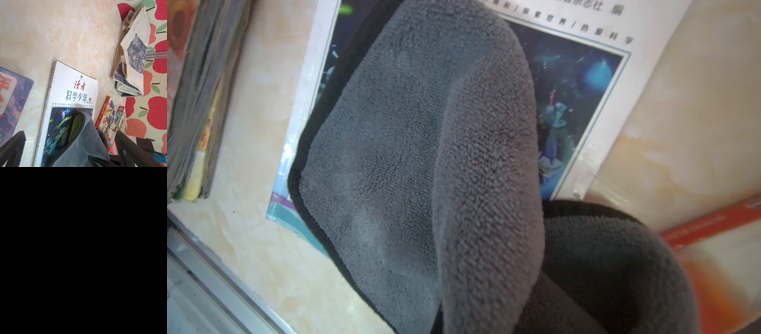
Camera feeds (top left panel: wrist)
From the hand's current position, the grey cloth near (81, 144) is to the right.
Seen from the camera, the grey cloth near (81, 144) lies at a depth of 22.3 cm.
